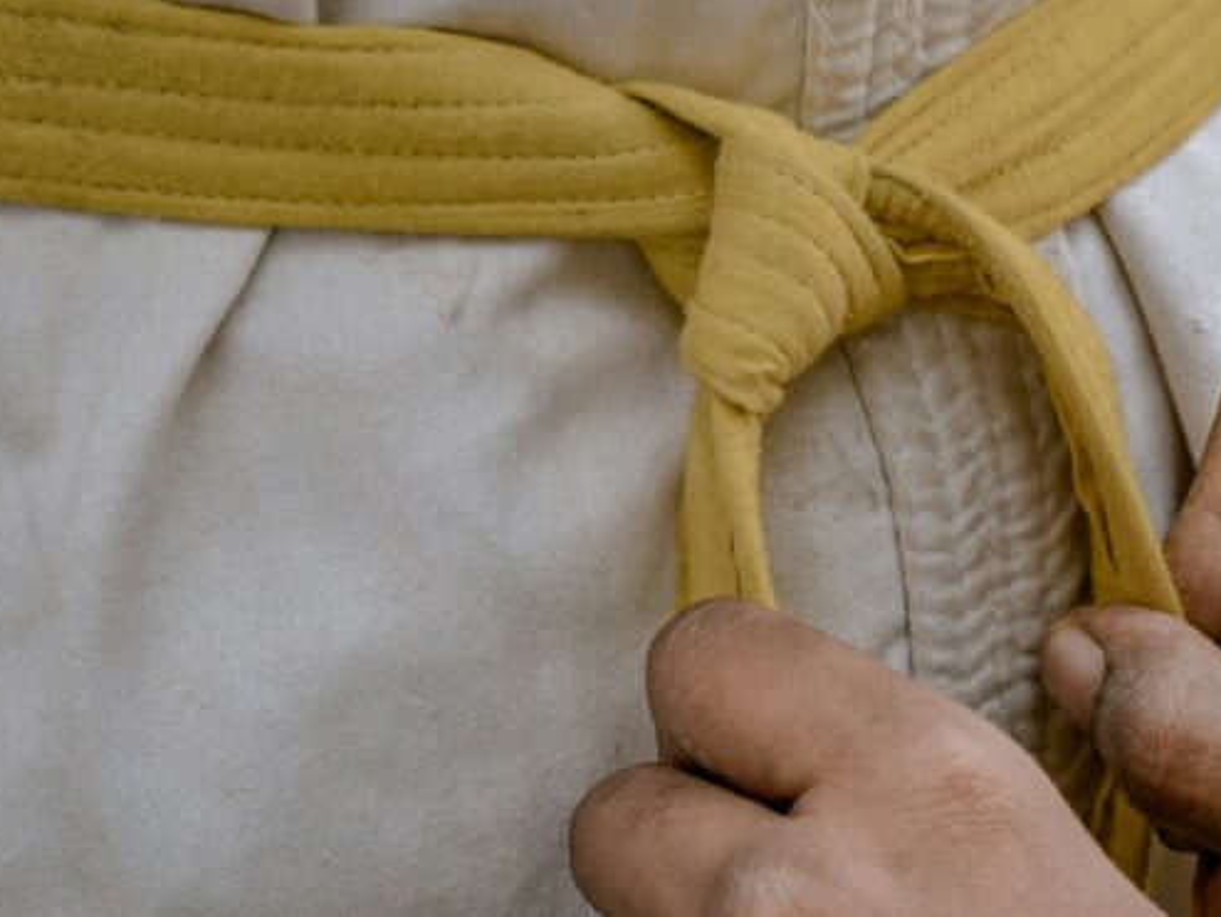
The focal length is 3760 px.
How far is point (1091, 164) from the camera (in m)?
0.77
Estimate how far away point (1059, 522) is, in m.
0.78
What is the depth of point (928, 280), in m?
0.75
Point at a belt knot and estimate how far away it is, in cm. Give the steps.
Location: (782, 258)
Edges: (762, 414), (799, 132)
Apparent span = √((799 - 762)² + (414 - 132)²) = 284 px
True span ≈ 5.4 cm
Depth = focal length · true span / apparent span = 3760 · 5.4 / 284 = 71.5 cm
